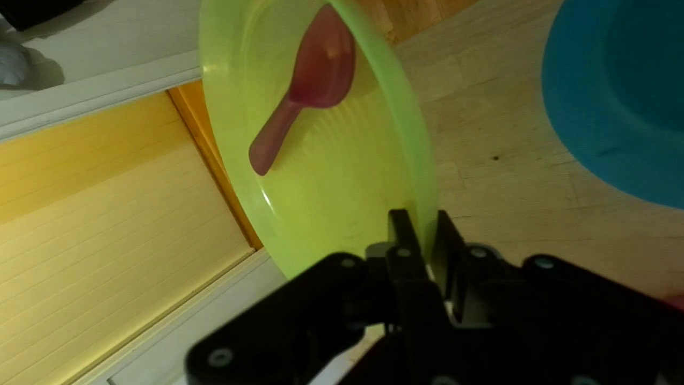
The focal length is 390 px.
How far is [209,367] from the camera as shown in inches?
3.16

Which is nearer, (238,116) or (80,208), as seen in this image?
(238,116)

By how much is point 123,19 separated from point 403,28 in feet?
5.479

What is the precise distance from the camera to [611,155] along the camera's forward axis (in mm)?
200

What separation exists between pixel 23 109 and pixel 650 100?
169.2 cm

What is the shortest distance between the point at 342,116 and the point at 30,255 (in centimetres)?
262.0

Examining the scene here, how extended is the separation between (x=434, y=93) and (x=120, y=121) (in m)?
2.685

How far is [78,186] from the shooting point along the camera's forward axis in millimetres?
2328

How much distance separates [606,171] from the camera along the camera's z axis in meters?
0.201

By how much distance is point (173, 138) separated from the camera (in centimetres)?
268.7

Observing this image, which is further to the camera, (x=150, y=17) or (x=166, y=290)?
(x=166, y=290)

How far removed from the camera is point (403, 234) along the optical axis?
143 mm

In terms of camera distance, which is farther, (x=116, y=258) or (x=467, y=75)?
(x=116, y=258)

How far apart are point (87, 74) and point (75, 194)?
1143 mm

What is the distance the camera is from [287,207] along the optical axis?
11.78 inches

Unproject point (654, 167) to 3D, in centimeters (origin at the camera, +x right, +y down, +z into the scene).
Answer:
(15.1, -1.2, 18.9)

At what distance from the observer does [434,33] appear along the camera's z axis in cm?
25.0

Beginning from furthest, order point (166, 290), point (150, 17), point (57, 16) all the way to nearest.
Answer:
1. point (166, 290)
2. point (150, 17)
3. point (57, 16)

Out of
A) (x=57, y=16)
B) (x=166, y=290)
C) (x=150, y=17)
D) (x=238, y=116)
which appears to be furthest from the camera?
(x=166, y=290)

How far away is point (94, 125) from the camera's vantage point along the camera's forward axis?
2.405 m

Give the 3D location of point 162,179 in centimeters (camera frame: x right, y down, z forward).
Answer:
(-118.9, -8.5, 262.2)

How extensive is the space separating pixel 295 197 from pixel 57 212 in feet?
8.295

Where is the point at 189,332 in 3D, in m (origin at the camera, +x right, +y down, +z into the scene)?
(-0.642, 0.592, 1.666)
